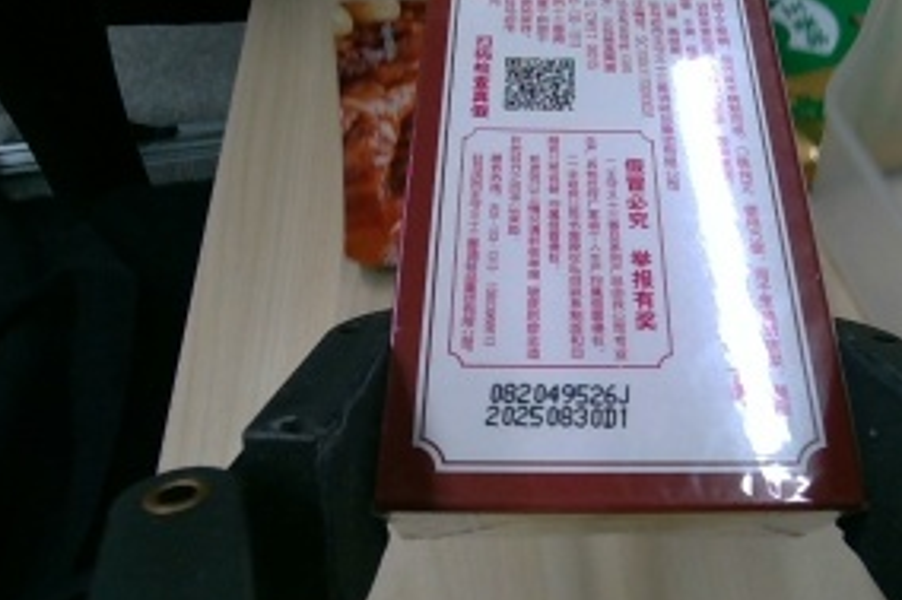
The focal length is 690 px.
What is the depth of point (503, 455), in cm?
8.0
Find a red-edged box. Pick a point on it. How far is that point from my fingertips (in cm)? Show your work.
Where the fingertips would meet: pixel (594, 348), depth ≈ 11.2 cm
Red-edged box: pixel (617, 398), depth ≈ 8.2 cm
Forward = object depth - fingertip depth = 8.2 - 11.2 = -3.0 cm
Right of the fingertips ≈ 0.0 cm
Down from the fingertips ≈ 0.4 cm
Straight-line distance = √(forward² + right² + down²) = √((-3.0)² + 0.0² + 0.4²) = 3.0 cm
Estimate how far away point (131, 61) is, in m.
1.340
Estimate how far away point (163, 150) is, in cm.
121.8
